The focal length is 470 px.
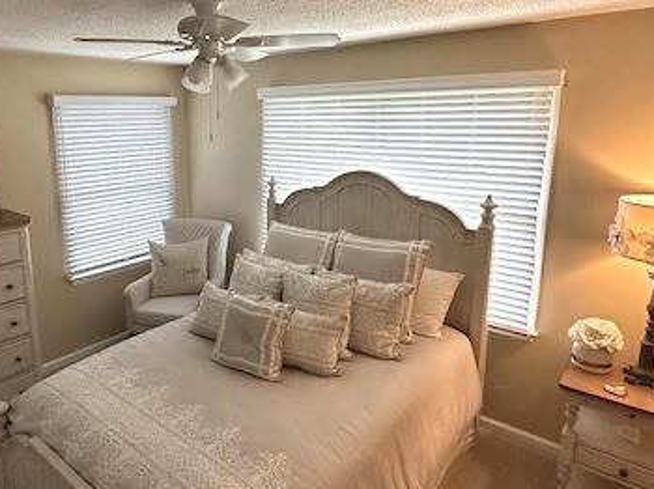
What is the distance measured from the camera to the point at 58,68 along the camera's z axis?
3.01 m

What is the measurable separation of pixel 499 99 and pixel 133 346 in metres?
2.41

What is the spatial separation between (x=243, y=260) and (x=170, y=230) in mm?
1278

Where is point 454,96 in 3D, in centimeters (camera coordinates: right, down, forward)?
(71, -89, 288)

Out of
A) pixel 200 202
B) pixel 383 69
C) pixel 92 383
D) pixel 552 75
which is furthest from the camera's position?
pixel 200 202

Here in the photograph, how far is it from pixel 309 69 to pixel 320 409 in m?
2.35

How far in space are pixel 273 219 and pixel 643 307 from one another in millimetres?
2114

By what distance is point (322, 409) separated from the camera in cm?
200

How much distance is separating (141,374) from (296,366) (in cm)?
73

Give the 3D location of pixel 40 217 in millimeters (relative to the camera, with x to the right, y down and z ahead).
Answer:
(-2140, -200, 3119)

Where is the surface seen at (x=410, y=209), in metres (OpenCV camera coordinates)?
(0.47, -0.23, 2.98)

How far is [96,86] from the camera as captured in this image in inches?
129

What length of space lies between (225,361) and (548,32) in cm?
235

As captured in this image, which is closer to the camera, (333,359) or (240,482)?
(240,482)

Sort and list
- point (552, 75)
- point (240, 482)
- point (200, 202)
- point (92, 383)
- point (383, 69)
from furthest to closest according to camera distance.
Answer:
point (200, 202) → point (383, 69) → point (552, 75) → point (92, 383) → point (240, 482)

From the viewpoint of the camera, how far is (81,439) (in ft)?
5.62

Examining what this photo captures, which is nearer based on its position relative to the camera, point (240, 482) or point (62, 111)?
point (240, 482)

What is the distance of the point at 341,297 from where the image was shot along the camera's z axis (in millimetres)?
2491

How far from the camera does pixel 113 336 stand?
3759 mm

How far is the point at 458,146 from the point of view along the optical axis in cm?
292

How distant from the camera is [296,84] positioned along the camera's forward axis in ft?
11.1

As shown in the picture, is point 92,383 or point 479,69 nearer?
point 92,383

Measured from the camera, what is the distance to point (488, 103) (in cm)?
279
